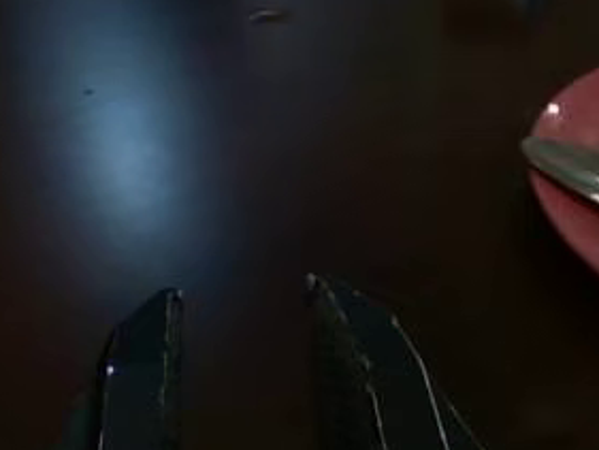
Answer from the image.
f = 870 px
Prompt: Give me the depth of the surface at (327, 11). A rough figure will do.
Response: 50 centimeters.

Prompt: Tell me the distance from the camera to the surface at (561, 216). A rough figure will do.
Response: 32 centimeters.

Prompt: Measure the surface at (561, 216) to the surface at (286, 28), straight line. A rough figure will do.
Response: 22 centimeters.

